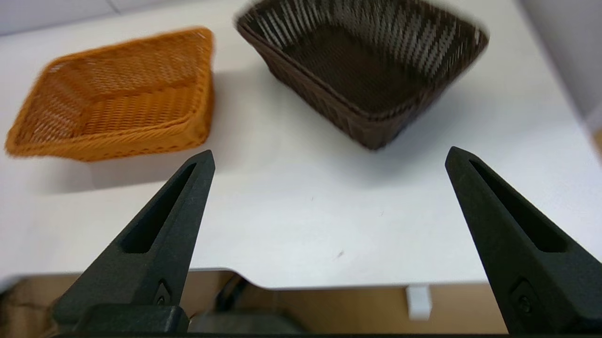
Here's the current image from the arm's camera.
The camera sees the spot at (373, 273) at a depth of 38.0 centimeters.
Taking the spot at (372, 255) as the reference, the dark brown basket at (365, 71) is farther away by 17.5 centimeters.
The orange basket at (115, 91) sits 57.1 centimeters from the camera.
The z-distance from the camera to the spot at (455, 253) is 38.5 centimeters.
